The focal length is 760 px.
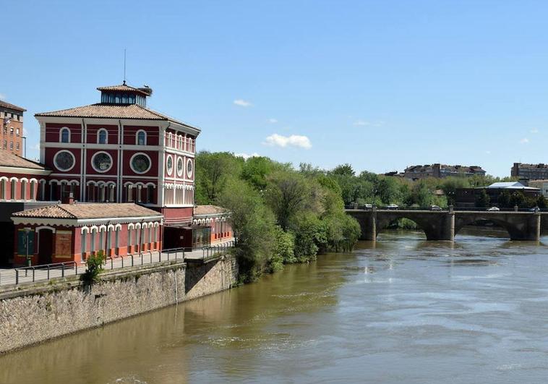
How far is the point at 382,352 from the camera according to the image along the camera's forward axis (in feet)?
116

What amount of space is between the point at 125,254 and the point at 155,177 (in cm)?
951

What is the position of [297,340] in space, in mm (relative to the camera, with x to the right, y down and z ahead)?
(1159, 7312, 37438)

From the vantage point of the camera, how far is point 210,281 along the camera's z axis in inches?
1959

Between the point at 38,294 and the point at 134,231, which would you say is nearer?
the point at 38,294

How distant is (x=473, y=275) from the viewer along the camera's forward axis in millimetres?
66125

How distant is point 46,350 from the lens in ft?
105

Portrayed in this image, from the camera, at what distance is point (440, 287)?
5756cm

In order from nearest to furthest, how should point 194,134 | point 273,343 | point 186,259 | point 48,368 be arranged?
point 48,368 → point 273,343 → point 186,259 → point 194,134

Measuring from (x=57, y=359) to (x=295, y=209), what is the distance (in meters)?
43.5

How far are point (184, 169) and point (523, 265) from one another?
1439 inches

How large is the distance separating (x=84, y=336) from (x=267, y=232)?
74.9 feet

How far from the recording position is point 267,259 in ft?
193

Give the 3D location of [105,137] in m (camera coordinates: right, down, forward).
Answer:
(-12.31, -4.01, 55.31)

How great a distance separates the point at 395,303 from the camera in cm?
4894

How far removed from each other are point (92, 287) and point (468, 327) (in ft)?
66.0

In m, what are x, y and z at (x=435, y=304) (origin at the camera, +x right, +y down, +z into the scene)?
(10.48, 7.27, 49.22)

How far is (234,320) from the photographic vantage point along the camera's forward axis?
1662 inches

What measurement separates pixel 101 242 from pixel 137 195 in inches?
483

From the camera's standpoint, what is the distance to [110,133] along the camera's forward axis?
181 ft

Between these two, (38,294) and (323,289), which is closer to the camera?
(38,294)

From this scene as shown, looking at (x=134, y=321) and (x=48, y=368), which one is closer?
(x=48, y=368)

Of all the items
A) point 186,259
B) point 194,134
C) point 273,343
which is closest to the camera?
point 273,343
